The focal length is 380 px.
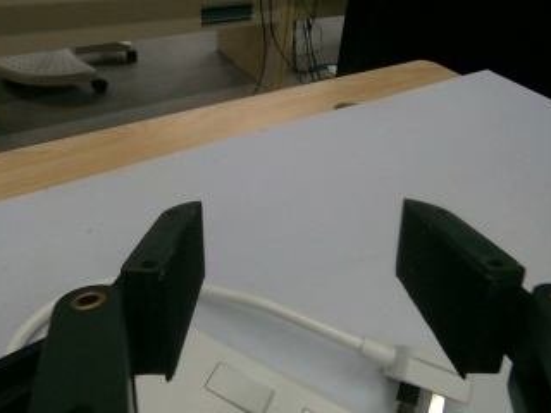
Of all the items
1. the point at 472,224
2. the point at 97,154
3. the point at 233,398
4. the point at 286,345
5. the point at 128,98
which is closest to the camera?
the point at 233,398

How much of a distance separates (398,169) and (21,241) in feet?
1.018

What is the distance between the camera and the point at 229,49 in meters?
1.891

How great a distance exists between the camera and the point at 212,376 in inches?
6.79

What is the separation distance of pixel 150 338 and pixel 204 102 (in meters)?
1.628

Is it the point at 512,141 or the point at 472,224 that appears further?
the point at 512,141

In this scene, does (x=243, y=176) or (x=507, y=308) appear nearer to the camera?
(x=507, y=308)

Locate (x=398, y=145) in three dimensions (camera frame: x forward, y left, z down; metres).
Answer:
(0.383, -0.124, -0.062)

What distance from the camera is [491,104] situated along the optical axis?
0.479m

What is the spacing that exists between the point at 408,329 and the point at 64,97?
1.696 metres

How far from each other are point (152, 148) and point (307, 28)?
1604 millimetres

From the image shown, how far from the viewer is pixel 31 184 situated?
12.20 inches

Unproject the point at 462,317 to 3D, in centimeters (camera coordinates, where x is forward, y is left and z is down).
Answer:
(7.6, -3.7, 2.2)

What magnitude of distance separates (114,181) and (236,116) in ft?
0.584

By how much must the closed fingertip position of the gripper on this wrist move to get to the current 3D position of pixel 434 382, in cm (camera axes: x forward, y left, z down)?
(6.3, -6.9, 7.5)

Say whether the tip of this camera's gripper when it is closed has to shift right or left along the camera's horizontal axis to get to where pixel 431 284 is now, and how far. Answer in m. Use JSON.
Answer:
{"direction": "right", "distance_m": 0.030}

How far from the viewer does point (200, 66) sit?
185.8 cm

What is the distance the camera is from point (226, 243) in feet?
0.866

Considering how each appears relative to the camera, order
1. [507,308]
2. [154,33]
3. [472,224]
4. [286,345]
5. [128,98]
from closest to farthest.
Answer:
[507,308] → [286,345] → [472,224] → [154,33] → [128,98]

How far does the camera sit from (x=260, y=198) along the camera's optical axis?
11.88 inches

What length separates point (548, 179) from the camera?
36.7 centimetres

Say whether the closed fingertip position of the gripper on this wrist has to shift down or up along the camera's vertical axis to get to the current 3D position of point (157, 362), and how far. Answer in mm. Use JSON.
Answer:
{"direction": "down", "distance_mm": 23}

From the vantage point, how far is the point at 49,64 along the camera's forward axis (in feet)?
4.842

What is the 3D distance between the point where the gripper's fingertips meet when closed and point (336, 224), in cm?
18.1

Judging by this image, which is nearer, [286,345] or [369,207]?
[286,345]

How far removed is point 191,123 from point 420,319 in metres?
0.299

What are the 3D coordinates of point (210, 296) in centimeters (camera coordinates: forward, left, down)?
(22.9, 4.0, 5.6)
